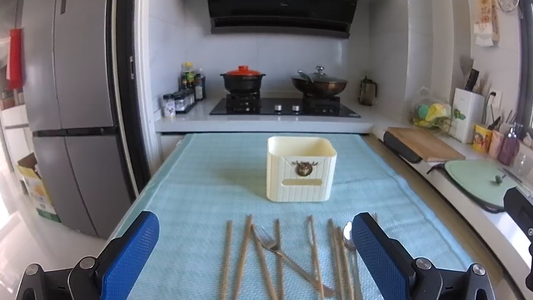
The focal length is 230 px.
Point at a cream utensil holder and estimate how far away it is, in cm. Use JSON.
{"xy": [300, 164], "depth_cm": 50.3}
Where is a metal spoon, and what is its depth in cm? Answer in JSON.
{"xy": [267, 240], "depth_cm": 42.8}
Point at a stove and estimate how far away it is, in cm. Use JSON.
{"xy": [248, 103], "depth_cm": 121.2}
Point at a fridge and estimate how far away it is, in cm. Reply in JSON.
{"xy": [66, 162], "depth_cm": 103.3}
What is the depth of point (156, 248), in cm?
39.4
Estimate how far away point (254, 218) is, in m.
0.495
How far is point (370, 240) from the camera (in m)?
0.090
